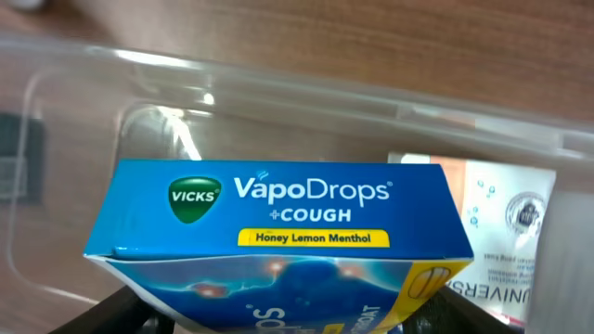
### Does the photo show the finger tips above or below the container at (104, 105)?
below

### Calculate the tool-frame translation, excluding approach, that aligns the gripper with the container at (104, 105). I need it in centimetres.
left 14.6 cm, up 1.9 cm

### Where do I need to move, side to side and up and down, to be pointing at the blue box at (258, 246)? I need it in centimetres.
left 0.6 cm, up 3.6 cm

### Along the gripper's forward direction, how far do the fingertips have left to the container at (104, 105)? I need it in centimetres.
15.4 cm

